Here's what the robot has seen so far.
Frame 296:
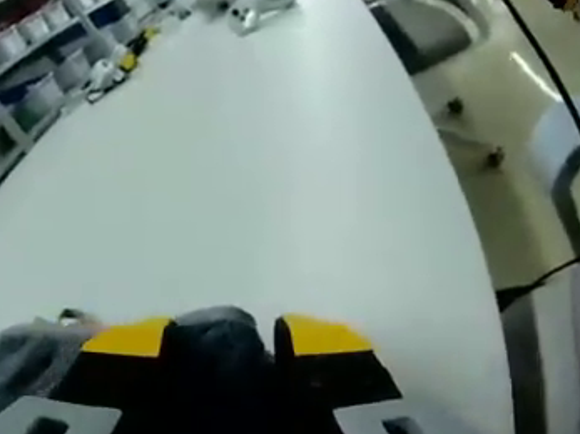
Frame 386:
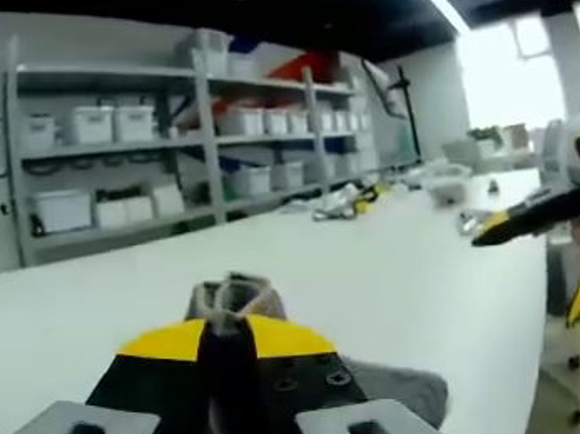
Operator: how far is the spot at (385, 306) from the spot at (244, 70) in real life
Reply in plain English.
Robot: The spot at (244, 70) and the spot at (385, 306) are 3.130 meters apart.
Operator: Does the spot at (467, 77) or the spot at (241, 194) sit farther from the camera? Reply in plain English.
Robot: In this photo, of the spot at (467, 77) and the spot at (241, 194), the more distant one is the spot at (467, 77).
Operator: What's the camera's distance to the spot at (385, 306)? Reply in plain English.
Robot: By my estimate, the spot at (385, 306) is 0.492 meters from the camera.
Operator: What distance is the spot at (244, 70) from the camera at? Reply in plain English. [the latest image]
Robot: The scene depth at the spot at (244, 70) is 3.170 meters.
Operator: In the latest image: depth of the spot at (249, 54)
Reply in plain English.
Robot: The spot at (249, 54) sits 4.031 meters from the camera.
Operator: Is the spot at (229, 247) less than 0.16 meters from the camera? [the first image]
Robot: nope
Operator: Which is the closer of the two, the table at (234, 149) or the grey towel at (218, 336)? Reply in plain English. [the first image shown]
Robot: Of the table at (234, 149) and the grey towel at (218, 336), the shallower in depth is the grey towel.
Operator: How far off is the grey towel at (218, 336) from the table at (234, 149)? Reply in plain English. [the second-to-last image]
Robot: A string stretched from the table at (234, 149) to the grey towel at (218, 336) would measure 0.207 meters.
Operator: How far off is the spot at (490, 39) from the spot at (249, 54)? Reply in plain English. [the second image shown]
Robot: Taking depth into account, the spot at (249, 54) and the spot at (490, 39) are 4.248 meters apart.
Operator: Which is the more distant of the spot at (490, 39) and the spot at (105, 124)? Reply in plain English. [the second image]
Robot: Checking the spot at (490, 39) against the spot at (105, 124), the farther from the camera turns out to be the spot at (490, 39).
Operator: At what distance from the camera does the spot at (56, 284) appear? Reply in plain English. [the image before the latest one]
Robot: The estimated depth of the spot at (56, 284) from the camera is 0.285 meters.
